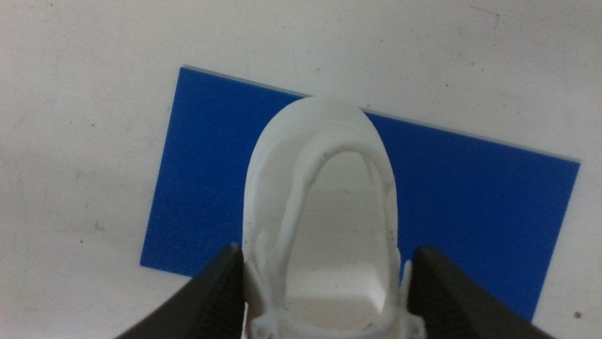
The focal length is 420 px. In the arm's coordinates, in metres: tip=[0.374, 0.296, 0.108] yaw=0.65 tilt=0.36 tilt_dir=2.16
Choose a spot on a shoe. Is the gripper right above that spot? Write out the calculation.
Shoe: pixel (324, 217)
Where the gripper would land: (316, 269)
Gap right in the image: about 0.004 m
Gap up in the image: about 0.016 m
Image right, in the arm's axes = (cos(yaw), sin(yaw)) = (cos(0.65), sin(0.65)) = (0.796, 0.605)
Image up, in the arm's axes = (-sin(yaw), cos(yaw)) = (-0.605, 0.796)
Move = gap right * image right + gap up * image up = 0.004 * (0.796, 0.605) + 0.016 * (-0.605, 0.796) = (-0.006, 0.015) m
New position = tip + move = (0.374, 0.296) + (-0.006, 0.015) = (0.368, 0.311) m
Distance to move = sqrt((-0.006)^2 + 0.015^2) = 0.016 m
Lined up (within 0.02 m)? 0.016 < 0.02, so yes
